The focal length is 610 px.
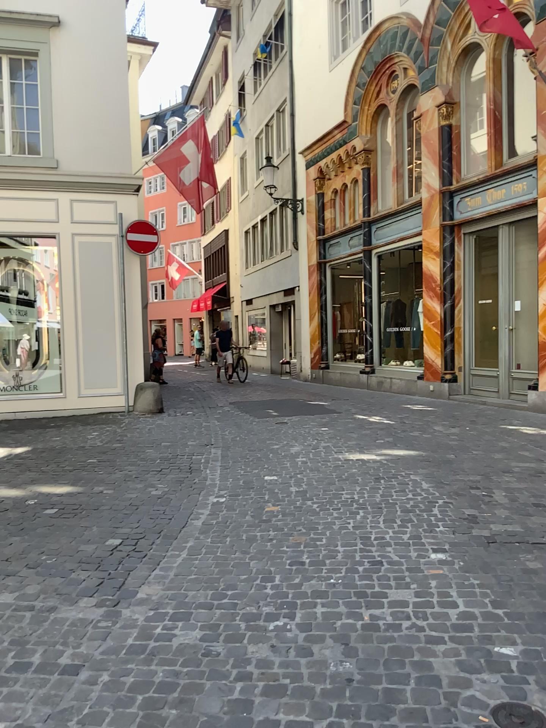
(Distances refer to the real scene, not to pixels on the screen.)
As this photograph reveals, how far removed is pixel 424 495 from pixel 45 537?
271 centimetres

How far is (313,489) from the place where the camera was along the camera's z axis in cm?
488

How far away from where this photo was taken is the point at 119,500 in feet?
15.5

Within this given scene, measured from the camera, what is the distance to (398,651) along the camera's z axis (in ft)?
8.03

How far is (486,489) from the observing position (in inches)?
184

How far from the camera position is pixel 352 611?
2.79 m

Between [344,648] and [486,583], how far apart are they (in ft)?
3.18

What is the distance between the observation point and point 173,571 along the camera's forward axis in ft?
11.1

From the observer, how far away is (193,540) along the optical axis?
3.89m

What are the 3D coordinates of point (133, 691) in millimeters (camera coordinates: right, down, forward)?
(-526, 1233, 2266)

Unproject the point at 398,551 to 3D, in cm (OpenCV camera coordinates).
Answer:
(72, 110, 350)

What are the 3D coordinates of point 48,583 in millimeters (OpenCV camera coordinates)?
(-1215, 1190, 3256)

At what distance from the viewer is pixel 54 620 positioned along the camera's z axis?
283cm

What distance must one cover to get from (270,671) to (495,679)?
2.76ft

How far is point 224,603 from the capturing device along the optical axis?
2947 millimetres
